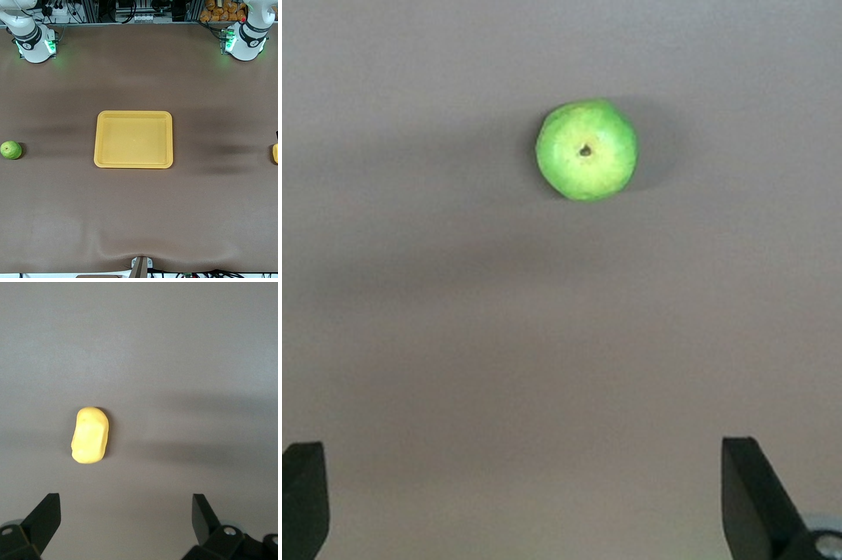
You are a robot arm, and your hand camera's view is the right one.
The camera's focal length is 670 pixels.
- After going 68 centimetres forward, am I still short of the apple @ column 585, row 151? Yes or no?
- no
- is the apple @ column 585, row 151 left of the jaws
Yes or no?
- no
